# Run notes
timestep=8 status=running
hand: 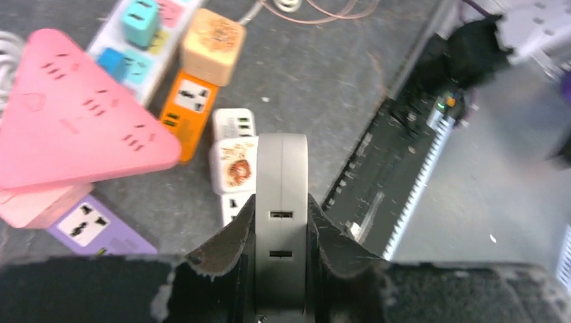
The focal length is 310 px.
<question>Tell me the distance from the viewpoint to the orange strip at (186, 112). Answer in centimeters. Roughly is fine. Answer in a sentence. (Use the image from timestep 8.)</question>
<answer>The z-distance from the camera to the orange strip at (186, 112) is 36cm.</answer>
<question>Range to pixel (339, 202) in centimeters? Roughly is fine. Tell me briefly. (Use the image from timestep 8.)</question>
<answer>The camera is separated from pixel (339, 202) by 45cm.</answer>
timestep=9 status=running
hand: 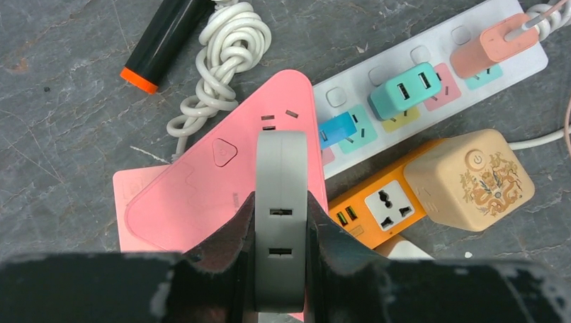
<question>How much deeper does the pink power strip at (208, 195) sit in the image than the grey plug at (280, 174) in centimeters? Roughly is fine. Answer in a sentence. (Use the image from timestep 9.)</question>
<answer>The extra depth of the pink power strip at (208, 195) over the grey plug at (280, 174) is 8cm.</answer>
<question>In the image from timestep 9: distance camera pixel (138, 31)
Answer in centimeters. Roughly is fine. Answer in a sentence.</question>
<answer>As far as I can tell, pixel (138, 31) is 30cm from the camera.</answer>
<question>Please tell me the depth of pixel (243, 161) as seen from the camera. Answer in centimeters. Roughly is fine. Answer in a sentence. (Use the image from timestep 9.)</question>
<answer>From where the picture was taken, pixel (243, 161) is about 18cm away.</answer>
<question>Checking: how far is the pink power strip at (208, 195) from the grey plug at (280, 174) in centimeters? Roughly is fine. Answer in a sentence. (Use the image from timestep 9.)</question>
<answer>A string stretched from the pink power strip at (208, 195) to the grey plug at (280, 174) would measure 9cm.</answer>
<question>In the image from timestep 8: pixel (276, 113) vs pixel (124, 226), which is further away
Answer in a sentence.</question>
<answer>Depth comparison of pixel (276, 113) and pixel (124, 226): the farther is pixel (276, 113).</answer>
